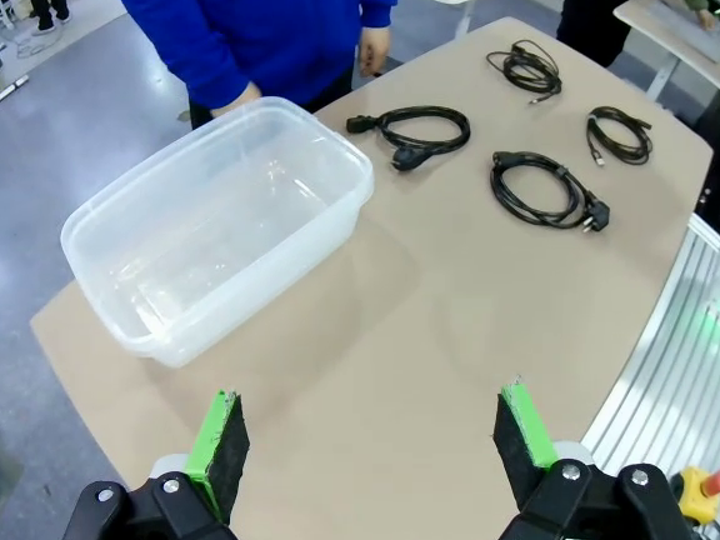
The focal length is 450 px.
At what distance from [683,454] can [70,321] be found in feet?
3.144

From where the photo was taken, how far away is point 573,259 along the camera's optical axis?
1.949 ft

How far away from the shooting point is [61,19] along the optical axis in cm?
247.9

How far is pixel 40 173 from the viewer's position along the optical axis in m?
1.798

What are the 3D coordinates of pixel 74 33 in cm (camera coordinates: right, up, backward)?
(-201.2, 167.3, -242.7)

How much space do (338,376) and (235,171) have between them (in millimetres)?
310

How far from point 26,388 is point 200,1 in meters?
1.461

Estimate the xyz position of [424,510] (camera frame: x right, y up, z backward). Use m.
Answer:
(0.065, -0.246, -0.417)

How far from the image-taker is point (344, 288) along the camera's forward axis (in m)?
0.548

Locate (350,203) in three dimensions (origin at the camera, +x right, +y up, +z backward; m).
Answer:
(-0.010, 0.071, -0.475)

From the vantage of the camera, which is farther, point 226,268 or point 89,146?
point 89,146

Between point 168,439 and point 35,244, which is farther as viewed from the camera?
point 35,244

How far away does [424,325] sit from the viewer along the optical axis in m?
0.529

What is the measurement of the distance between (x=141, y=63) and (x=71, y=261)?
2389mm

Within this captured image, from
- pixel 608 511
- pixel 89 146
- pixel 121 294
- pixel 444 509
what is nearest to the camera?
pixel 608 511

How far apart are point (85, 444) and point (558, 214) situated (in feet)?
4.867

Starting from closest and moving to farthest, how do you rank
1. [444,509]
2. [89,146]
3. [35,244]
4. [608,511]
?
[608,511] → [444,509] → [35,244] → [89,146]

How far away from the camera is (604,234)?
24.58 inches

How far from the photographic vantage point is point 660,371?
2.182ft

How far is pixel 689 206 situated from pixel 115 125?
91.14 inches

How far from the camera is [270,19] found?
0.627 metres

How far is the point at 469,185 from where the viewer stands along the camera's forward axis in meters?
0.651

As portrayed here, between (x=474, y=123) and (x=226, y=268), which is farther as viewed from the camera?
(x=474, y=123)
